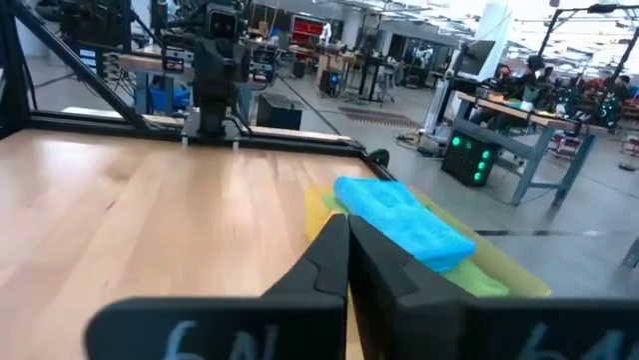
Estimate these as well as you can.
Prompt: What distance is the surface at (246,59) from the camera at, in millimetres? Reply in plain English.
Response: The surface at (246,59) appears at a camera distance of 548 millimetres.

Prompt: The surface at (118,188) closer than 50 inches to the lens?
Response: yes

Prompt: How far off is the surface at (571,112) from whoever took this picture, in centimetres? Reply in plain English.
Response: Looking through the camera, the surface at (571,112) is about 267.5 centimetres away.

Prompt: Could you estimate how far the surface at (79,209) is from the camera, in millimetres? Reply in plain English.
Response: In this image, the depth of the surface at (79,209) is roughly 421 millimetres.

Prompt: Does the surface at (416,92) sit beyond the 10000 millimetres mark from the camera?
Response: no

